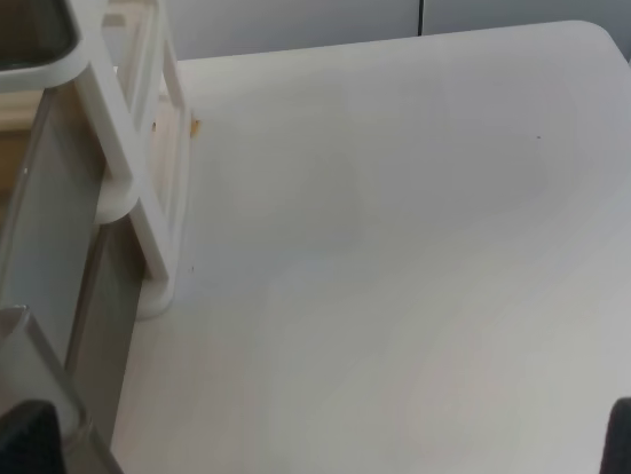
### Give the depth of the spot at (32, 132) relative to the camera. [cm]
31.8

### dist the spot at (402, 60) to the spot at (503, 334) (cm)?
28.0

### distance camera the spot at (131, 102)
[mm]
417

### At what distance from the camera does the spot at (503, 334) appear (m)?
0.430

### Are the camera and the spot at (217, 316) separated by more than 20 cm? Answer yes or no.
Yes.

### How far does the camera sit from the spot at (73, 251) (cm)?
34.0

